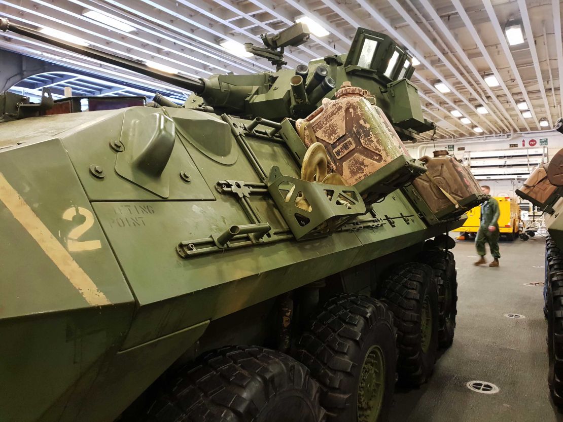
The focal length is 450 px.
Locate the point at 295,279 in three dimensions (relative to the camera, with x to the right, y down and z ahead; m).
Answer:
(0.07, 0.33, 2.18)

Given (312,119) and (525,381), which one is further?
(525,381)

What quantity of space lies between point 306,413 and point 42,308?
1.22 meters

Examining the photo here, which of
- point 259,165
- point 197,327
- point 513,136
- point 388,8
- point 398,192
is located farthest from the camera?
point 513,136

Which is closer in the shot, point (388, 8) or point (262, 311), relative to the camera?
point (262, 311)

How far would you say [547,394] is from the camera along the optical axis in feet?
12.5

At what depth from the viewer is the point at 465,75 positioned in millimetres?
10836

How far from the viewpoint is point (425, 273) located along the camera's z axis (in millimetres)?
4320

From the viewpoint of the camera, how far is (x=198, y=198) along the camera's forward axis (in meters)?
1.88

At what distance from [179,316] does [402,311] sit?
267cm

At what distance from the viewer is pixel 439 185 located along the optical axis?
4.82m

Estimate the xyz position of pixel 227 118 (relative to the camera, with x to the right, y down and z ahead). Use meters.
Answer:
(-0.31, -0.53, 2.55)

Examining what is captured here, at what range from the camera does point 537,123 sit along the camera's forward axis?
17703mm

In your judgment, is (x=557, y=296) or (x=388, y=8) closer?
(x=557, y=296)

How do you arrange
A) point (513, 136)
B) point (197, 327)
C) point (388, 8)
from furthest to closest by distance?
point (513, 136)
point (388, 8)
point (197, 327)

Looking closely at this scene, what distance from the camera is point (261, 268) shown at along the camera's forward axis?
186 centimetres

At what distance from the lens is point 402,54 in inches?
208

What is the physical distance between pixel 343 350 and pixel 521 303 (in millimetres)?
5726

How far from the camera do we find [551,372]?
3842 millimetres

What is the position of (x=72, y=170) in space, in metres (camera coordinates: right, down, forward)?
(-0.68, -0.13, 1.46)

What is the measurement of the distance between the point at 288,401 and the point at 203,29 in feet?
22.2

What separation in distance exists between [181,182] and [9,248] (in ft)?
2.52

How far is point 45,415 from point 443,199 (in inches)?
172
